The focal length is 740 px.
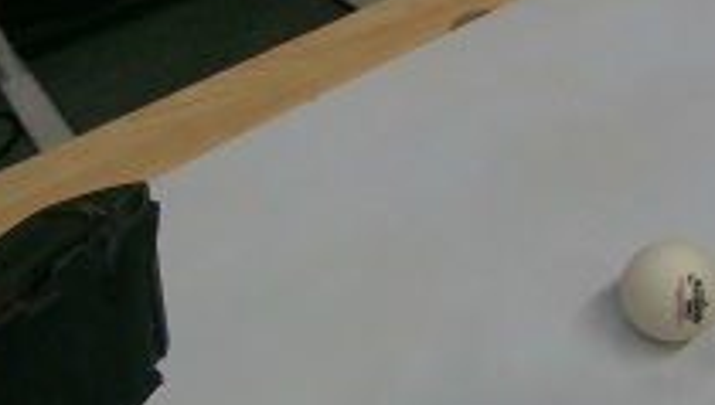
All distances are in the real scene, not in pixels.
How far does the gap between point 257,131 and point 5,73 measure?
4.575 feet

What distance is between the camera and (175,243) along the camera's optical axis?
1.206 feet

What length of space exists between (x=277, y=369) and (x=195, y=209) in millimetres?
112

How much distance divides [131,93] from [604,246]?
4.747ft

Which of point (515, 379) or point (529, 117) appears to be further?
point (529, 117)

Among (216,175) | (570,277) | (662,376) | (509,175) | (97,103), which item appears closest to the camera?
(662,376)

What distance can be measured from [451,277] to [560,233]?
57 millimetres

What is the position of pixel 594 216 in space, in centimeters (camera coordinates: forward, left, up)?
(34.3, -11.4, -0.7)

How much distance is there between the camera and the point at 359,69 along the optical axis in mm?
497

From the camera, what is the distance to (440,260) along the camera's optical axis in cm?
33.7

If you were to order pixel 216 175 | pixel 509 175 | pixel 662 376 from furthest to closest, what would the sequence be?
pixel 216 175
pixel 509 175
pixel 662 376

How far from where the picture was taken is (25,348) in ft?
0.227

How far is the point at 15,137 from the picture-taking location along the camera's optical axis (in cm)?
158.2

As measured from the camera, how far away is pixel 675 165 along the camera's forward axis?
36.0cm

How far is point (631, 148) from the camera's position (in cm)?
37.5

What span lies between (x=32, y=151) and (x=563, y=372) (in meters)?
1.454

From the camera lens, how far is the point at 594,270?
1.048 feet

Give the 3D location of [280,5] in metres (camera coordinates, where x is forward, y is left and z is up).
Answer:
(1.836, 0.181, 0.483)

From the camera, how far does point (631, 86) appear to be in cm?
41.4

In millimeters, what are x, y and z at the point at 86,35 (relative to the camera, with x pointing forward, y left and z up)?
(1834, 631, 395)

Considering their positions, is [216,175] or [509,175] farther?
[216,175]

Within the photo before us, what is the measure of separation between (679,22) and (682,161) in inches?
5.63

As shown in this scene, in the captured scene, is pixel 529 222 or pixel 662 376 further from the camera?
pixel 529 222
